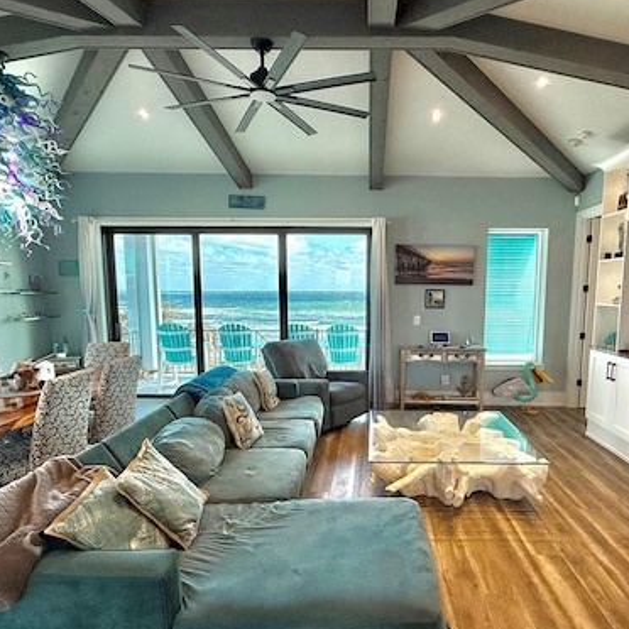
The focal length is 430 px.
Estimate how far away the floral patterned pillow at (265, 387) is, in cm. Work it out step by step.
Opposite edges: (262, 368), (271, 410)
Real size: about 37.4 cm
Apparent size = sqrt((271 - 262)^2 + (410 - 368)^2) = 43 px
Distance = focal length * real size / apparent size = 430 * 37.4 / 43 = 374.0 cm
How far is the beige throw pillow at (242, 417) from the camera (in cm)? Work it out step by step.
Opposite edges: (230, 393), (251, 447)
Real size: about 38.5 cm
Apparent size = sqrt((251 - 230)^2 + (447 - 393)^2) = 58 px
Distance = focal length * real size / apparent size = 430 * 38.5 / 58 = 285.4 cm
